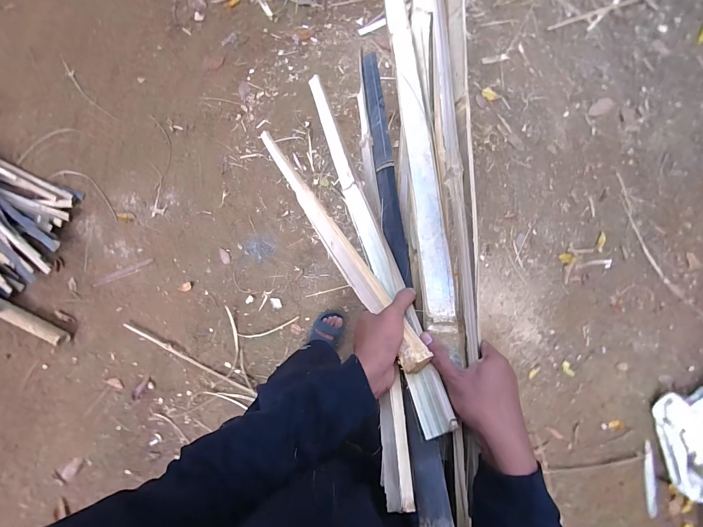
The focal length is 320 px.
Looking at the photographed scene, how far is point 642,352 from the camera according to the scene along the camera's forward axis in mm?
1482

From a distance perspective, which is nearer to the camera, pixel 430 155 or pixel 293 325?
pixel 430 155

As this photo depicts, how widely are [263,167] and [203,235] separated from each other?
391 millimetres

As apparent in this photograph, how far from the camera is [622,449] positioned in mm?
1426

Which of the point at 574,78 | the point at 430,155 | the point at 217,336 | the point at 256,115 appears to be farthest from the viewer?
the point at 574,78

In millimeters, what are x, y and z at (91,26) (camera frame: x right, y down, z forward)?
(-1136, -1034, 1410)

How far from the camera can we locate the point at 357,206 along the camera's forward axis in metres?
0.55

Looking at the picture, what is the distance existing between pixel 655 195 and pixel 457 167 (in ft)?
5.83

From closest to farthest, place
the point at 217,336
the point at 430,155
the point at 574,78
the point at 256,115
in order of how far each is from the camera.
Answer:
the point at 430,155 < the point at 217,336 < the point at 256,115 < the point at 574,78

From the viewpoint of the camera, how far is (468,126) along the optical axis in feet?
1.53

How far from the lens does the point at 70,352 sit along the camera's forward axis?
127.3 cm

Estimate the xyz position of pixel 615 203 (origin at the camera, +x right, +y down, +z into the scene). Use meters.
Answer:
(1.259, -0.288, 1.542)

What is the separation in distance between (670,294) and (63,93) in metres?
2.88

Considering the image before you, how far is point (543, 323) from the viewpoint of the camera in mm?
1439

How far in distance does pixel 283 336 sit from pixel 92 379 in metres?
0.76

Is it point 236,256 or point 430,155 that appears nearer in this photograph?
point 430,155

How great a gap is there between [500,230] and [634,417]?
3.385ft

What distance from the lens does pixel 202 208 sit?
137.9cm

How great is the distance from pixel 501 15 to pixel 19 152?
2.21m

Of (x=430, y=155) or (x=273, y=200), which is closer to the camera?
(x=430, y=155)

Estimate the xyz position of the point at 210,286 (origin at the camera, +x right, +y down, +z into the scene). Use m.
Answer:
(-0.584, 0.094, 1.339)

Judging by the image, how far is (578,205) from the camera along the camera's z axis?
59.54 inches

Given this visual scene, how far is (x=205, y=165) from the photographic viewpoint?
1.40 m
